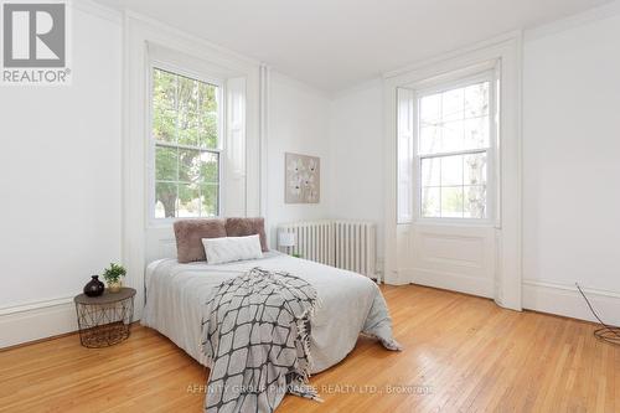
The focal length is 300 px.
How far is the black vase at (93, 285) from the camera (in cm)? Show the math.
Edge pixels: (93, 275), (93, 297)
Actual span ≈ 18.1 cm
Apparent span = 297 - 275 = 22 px
Depth = focal length · actual span / apparent span = 300 · 18.1 / 22 = 246.8 cm
